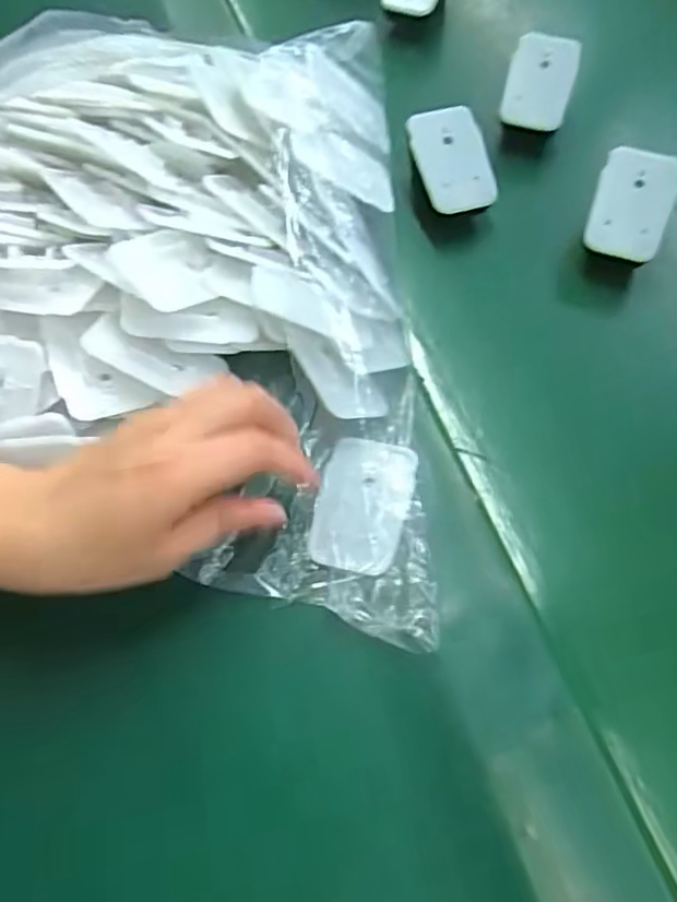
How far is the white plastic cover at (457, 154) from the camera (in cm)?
40.1
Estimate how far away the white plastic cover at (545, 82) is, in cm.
43.1
